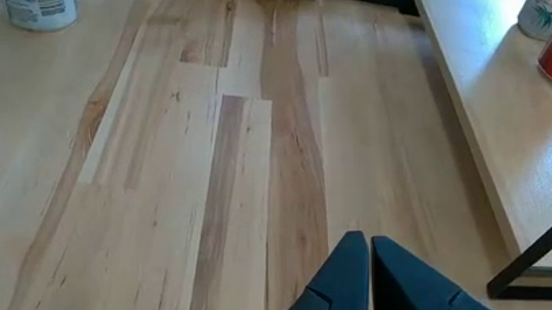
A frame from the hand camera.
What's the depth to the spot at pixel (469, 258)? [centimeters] 31.5 centimeters
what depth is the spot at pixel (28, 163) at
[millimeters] 331 millimeters
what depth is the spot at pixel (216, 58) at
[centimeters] 44.6 centimeters
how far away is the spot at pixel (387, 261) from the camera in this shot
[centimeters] 8.3 centimeters
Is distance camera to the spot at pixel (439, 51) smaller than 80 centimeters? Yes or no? yes
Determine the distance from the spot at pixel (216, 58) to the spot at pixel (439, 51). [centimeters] 22.1 centimeters
